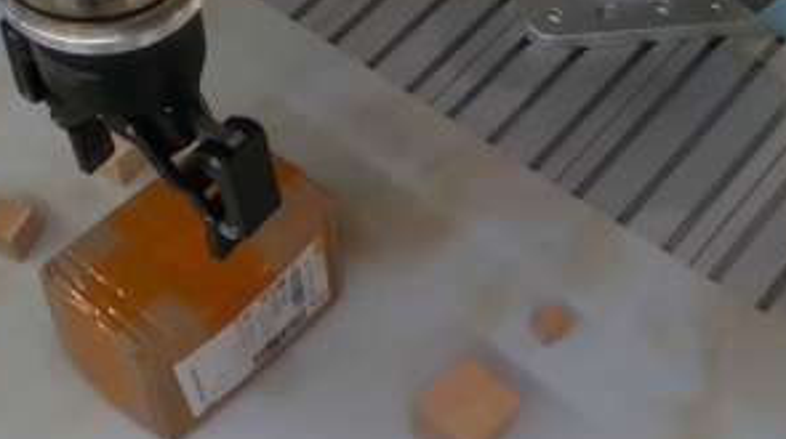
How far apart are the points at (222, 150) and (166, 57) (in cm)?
4.7
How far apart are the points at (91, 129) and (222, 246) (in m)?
0.095
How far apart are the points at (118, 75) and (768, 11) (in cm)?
56.2
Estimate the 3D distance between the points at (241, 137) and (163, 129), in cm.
3.9
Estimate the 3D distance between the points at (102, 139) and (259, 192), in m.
0.117
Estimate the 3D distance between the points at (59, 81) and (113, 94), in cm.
2.4
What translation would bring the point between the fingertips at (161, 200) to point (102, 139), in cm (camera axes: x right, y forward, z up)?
-3.1, 0.2, 3.3
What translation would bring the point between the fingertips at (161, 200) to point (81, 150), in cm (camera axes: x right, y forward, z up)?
-4.0, -0.8, 2.6
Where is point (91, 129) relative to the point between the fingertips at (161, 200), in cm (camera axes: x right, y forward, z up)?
-3.4, -1.1, 3.6
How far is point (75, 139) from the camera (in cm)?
63.3
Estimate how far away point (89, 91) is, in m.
0.521
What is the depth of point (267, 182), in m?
0.574
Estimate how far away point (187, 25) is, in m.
0.518
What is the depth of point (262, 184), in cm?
57.7
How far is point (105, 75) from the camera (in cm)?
51.1
